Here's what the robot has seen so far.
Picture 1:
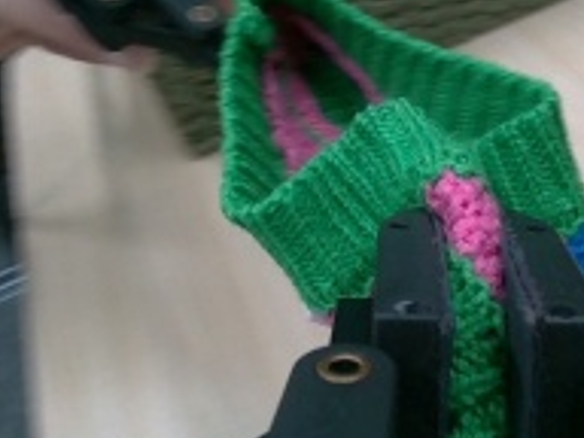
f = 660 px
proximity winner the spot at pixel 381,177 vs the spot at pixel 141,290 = spot at pixel 381,177
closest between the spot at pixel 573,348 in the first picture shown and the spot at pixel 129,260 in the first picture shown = spot at pixel 573,348 in the first picture shown
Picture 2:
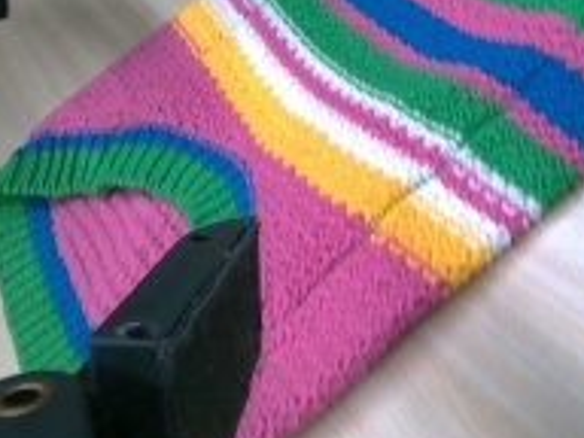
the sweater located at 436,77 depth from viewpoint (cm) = 19
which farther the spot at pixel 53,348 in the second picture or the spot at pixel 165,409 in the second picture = spot at pixel 53,348 in the second picture
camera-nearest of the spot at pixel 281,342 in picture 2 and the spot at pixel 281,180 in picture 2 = spot at pixel 281,342 in picture 2
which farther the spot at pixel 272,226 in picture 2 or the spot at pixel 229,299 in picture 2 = spot at pixel 272,226 in picture 2
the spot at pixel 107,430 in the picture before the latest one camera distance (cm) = 30
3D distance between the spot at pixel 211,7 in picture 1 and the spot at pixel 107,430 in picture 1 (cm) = 19
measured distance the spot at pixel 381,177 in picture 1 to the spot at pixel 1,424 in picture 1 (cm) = 117
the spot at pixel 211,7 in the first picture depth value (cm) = 18
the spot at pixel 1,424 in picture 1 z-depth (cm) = 114
